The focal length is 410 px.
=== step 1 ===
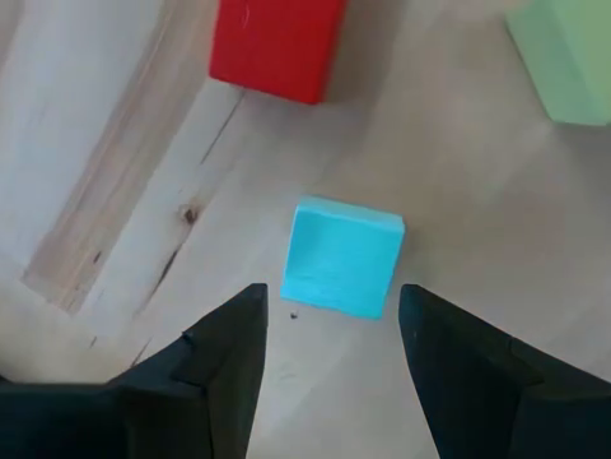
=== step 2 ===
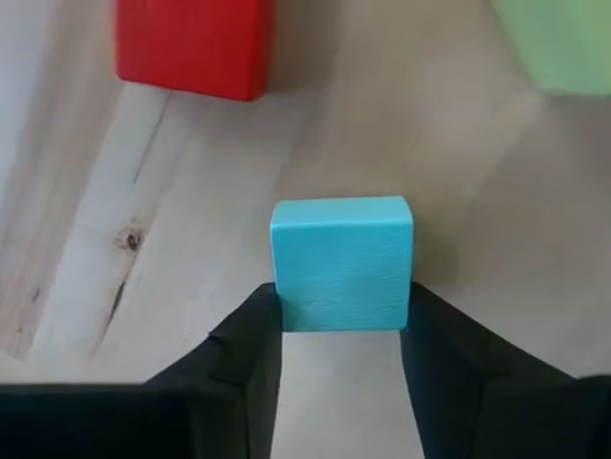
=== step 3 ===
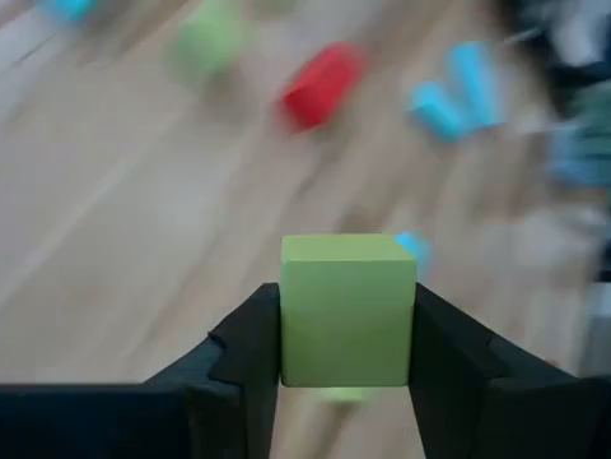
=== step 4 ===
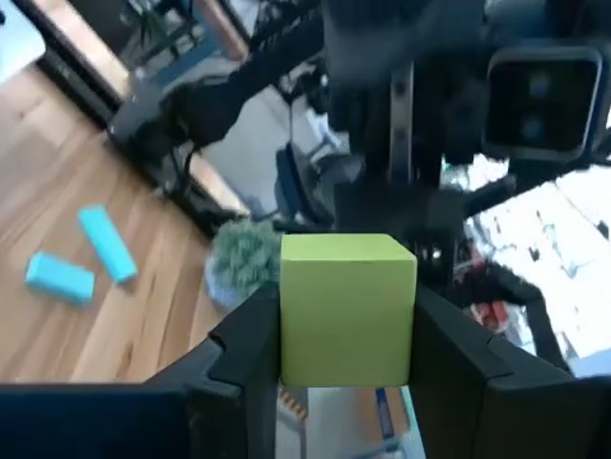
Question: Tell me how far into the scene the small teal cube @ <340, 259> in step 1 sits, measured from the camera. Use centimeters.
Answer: 10.6

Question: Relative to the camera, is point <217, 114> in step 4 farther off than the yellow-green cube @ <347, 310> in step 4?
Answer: Yes

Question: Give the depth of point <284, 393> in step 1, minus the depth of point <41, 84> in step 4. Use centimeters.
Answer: -35.2

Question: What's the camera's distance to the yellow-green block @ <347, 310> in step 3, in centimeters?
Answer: 8.7

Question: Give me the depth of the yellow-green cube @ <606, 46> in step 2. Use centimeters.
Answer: 5.8

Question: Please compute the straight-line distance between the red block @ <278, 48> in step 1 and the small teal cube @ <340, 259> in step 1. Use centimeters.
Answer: 5.3

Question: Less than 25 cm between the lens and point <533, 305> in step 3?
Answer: No

